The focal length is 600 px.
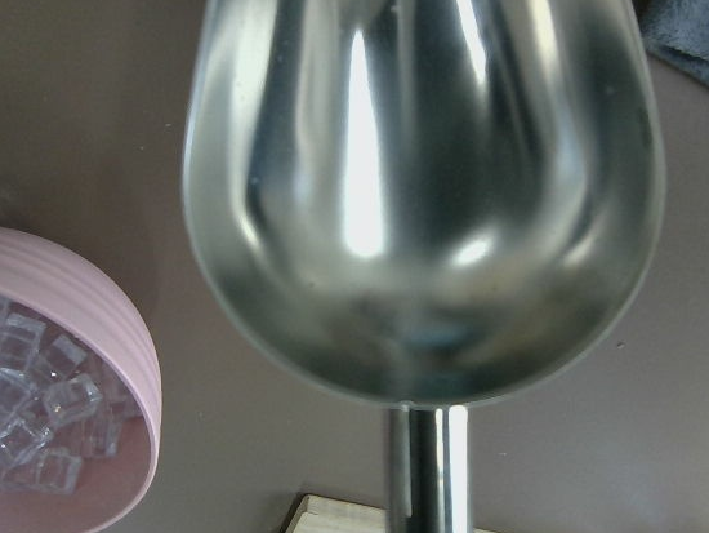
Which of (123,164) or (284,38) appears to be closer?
(284,38)

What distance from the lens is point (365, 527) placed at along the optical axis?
47.9 cm

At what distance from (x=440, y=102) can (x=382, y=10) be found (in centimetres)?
3.8

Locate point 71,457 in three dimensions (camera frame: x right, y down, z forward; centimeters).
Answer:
(-17.3, 11.7, 37.2)

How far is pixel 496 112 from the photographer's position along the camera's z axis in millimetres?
148

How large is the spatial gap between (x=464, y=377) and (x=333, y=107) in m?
0.075

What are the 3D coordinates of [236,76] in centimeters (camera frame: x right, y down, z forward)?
(-3.2, -5.1, 16.0)

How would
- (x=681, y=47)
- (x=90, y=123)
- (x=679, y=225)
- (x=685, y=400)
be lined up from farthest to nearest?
(x=685, y=400) → (x=679, y=225) → (x=90, y=123) → (x=681, y=47)

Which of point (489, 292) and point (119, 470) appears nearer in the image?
point (489, 292)

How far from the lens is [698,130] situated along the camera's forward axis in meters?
0.315

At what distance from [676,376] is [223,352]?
31.4 centimetres

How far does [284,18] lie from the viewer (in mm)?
160

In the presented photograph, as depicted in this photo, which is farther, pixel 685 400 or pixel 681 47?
pixel 685 400

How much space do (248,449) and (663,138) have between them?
35.0 centimetres

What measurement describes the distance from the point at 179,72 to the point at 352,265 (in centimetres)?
19.8

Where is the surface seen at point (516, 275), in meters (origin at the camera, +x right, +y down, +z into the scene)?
(0.040, 0.002, 0.148)

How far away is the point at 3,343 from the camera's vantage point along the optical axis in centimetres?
34.1

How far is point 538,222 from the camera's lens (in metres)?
0.150

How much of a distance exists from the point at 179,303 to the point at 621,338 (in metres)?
0.290

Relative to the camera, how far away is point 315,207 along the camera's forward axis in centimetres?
14.8

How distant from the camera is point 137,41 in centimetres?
29.2

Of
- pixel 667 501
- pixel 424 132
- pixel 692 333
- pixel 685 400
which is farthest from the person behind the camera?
pixel 667 501

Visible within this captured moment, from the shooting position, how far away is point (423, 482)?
0.106m
